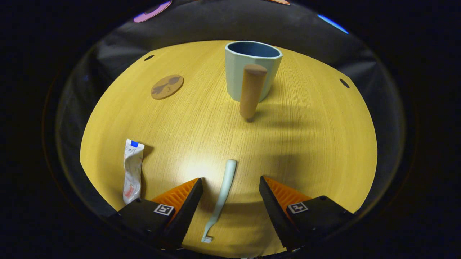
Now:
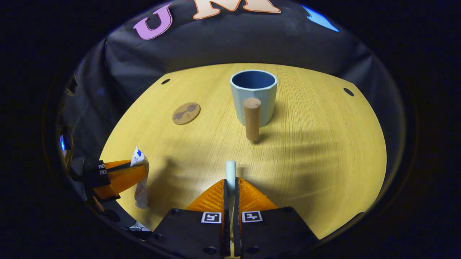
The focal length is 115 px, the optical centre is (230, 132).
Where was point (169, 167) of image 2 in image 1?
[146, 150]
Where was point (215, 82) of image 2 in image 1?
[203, 56]
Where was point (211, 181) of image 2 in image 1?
[196, 166]
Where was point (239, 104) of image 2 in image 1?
[234, 73]
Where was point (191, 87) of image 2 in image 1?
[176, 60]
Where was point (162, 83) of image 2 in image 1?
[145, 59]
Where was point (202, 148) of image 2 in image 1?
[184, 126]
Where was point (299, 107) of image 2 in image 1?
[296, 87]
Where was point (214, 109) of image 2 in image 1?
[200, 82]
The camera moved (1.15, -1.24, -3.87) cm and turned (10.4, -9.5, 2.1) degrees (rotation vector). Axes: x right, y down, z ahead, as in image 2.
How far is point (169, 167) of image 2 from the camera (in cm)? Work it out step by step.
Match in image 1: (146, 150)
Lens distortion: too large to triangulate
Depth by eye ≈ 20.7 cm
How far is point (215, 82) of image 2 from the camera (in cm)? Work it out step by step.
Match in image 1: (203, 56)
Lens distortion: too large to triangulate
Depth by eye ≈ 36.5 cm
